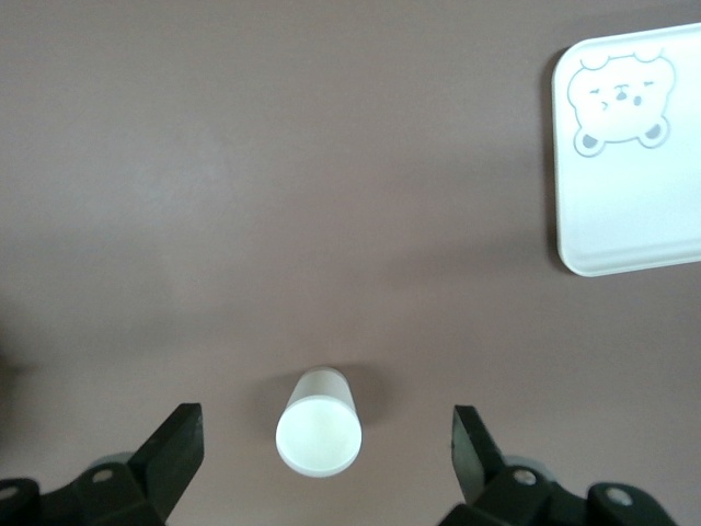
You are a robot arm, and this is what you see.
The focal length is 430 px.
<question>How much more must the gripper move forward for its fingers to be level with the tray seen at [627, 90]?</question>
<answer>10.0 in</answer>
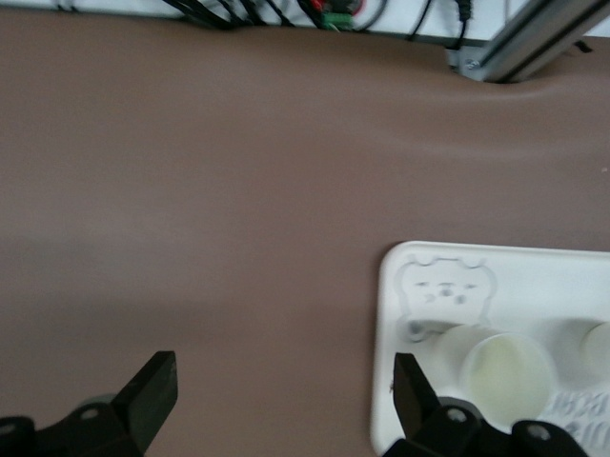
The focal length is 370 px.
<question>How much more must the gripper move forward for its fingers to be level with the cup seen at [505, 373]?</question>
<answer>6.0 in</answer>
